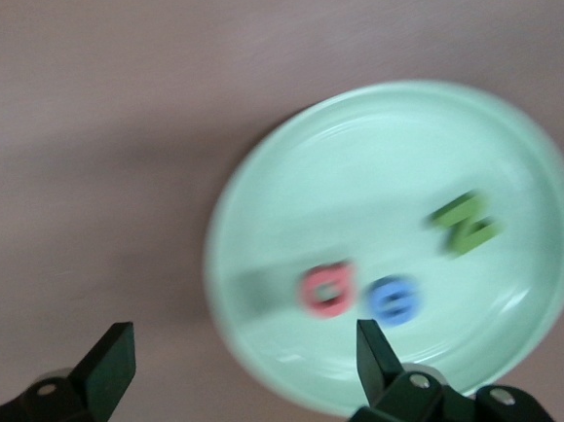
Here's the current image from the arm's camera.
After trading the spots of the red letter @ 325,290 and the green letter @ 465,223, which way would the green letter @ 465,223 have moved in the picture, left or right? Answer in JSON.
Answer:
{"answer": "left"}
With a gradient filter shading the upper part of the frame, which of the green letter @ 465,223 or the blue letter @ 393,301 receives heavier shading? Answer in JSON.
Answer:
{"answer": "the green letter"}
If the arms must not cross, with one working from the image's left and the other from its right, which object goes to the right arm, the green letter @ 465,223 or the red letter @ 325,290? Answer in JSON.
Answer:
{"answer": "the green letter"}
